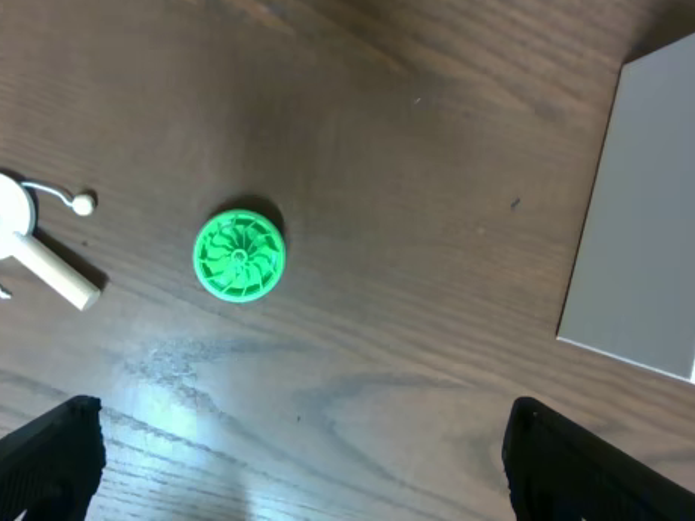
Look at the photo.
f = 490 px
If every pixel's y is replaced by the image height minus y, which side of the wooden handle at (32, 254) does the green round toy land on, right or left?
right
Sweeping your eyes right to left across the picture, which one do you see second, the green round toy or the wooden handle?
the wooden handle
